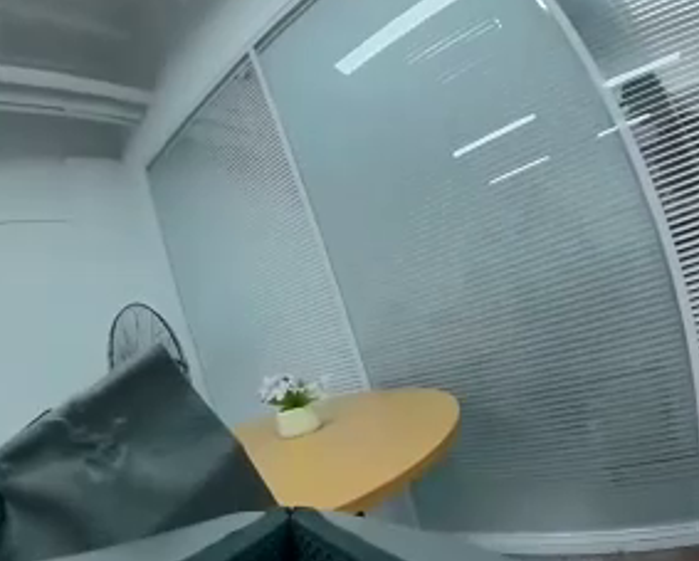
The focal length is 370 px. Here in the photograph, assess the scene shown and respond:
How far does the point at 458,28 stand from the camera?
116.1cm

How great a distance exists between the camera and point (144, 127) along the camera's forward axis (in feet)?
6.977

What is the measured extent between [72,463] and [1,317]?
1926 millimetres

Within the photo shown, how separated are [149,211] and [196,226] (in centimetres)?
52.8

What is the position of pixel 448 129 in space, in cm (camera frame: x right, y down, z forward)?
(33.4, -50.2, 121.7)

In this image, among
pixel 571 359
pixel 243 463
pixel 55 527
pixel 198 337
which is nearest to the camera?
pixel 55 527

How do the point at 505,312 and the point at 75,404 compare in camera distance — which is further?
the point at 505,312

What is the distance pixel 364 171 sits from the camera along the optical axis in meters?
1.388

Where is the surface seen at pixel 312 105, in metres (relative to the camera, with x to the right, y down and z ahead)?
(-0.138, -0.728, 1.481)

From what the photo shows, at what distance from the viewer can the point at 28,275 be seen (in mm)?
1527

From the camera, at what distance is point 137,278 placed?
6.531 feet

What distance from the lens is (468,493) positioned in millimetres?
1263

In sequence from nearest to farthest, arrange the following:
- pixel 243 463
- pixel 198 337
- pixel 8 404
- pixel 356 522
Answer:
pixel 356 522 → pixel 243 463 → pixel 8 404 → pixel 198 337

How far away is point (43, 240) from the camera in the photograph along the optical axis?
64.84 inches

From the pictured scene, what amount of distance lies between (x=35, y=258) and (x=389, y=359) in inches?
74.45

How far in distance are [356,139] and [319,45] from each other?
0.470 meters

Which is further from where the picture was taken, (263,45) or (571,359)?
(263,45)

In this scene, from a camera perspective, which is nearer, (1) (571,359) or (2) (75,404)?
(2) (75,404)

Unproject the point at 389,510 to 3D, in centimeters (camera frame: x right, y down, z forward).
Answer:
(19.8, 99.4, 144.8)

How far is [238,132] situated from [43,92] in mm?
1209

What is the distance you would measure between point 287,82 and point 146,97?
1163 millimetres

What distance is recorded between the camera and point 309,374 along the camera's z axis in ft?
5.199

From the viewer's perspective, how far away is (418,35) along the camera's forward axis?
4.046 feet
